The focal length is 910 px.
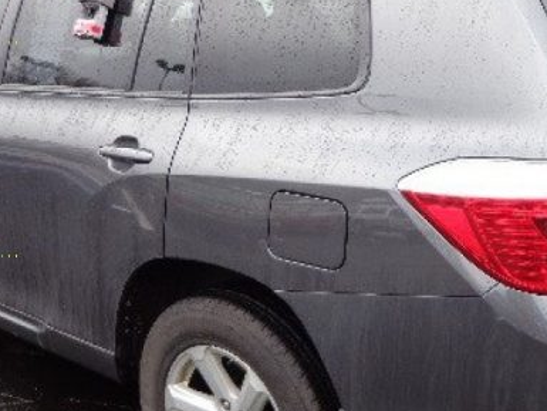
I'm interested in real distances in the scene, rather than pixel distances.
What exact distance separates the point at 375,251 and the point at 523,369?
429 millimetres

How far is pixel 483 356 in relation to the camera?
2.07 m

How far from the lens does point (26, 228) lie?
316cm

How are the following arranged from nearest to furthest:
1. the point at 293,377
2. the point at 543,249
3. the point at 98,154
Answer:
the point at 543,249
the point at 293,377
the point at 98,154

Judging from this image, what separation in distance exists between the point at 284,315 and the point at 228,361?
1.06 feet

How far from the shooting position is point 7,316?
3386 millimetres

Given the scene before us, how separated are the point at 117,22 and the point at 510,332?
166 cm

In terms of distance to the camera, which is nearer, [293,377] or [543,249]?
[543,249]

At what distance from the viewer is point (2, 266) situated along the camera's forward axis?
3338mm

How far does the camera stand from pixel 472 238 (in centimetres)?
206

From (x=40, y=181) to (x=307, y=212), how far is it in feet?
3.82

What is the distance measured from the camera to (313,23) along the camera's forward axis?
2460 mm

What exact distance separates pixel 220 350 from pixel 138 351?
502 millimetres

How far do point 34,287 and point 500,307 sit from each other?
1.79 meters

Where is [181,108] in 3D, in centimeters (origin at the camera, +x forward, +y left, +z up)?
(267, 27, 29)

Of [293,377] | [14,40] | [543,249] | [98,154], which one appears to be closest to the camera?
[543,249]

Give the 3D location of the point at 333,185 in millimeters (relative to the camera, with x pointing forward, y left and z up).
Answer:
(2230, -147, 49)

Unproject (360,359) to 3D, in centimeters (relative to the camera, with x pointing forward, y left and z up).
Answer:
(224, -21, -38)

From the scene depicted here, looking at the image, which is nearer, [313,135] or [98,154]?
[313,135]

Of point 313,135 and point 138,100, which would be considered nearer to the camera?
point 313,135

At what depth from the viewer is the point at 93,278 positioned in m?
2.93

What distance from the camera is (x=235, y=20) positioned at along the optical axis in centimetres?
263

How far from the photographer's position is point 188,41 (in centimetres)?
273
